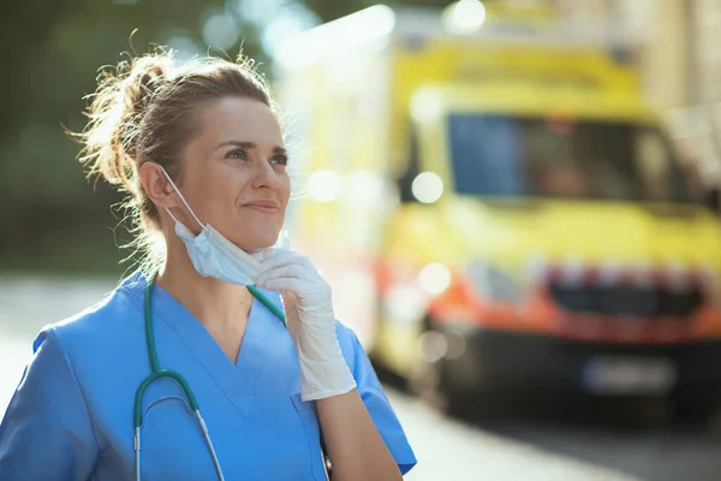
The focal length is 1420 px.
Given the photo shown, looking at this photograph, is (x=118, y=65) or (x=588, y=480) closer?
(x=118, y=65)

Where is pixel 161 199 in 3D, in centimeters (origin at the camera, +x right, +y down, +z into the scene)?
(-42, -9, 299)

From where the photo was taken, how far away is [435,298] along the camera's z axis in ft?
31.9

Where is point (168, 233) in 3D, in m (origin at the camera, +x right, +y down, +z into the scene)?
(-0.40, -0.01, 2.99)

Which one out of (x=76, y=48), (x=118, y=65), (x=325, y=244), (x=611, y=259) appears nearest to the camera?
(x=118, y=65)

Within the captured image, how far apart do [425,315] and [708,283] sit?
193cm

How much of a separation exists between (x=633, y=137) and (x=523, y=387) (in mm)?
2353

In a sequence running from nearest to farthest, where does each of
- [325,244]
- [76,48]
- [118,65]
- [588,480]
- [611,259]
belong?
[118,65] < [588,480] < [611,259] < [325,244] < [76,48]

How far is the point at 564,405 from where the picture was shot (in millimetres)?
10586

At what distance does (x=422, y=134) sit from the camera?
1045 centimetres

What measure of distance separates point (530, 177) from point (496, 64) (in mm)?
1766

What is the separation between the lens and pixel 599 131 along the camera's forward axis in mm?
10594

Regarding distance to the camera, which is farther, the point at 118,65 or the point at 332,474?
the point at 118,65

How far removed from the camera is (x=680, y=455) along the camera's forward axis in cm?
864

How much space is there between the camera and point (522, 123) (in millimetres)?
10398

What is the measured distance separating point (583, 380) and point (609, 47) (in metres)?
3.68

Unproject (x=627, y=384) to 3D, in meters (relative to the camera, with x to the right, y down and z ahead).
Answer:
(1.77, 0.95, 9.45)

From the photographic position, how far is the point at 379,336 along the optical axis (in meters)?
11.0

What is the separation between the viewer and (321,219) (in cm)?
1264

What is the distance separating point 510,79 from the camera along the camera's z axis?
38.2 feet

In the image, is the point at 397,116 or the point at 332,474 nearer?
the point at 332,474

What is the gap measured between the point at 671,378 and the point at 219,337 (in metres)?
7.11

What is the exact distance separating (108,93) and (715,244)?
7.09 meters
